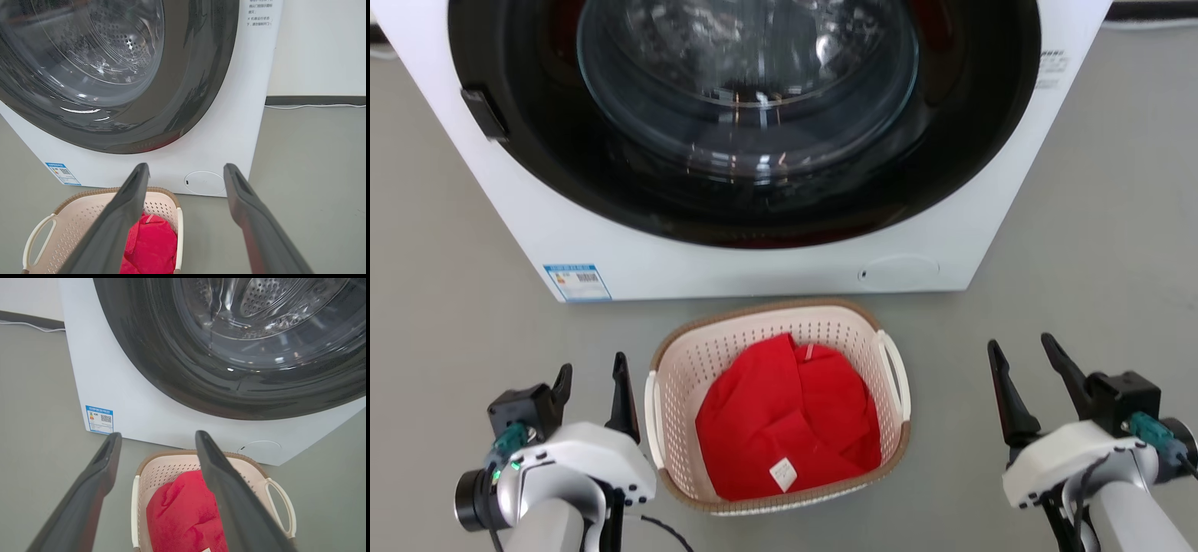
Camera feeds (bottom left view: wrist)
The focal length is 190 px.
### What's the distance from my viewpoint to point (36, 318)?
38.8in

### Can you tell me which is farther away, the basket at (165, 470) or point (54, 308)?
point (54, 308)

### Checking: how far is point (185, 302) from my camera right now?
12.2in

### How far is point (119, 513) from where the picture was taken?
17.5in

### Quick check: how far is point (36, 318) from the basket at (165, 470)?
46.7in

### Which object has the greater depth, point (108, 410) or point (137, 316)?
point (108, 410)

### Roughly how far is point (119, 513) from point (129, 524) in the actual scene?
1.5in

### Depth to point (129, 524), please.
17.1in

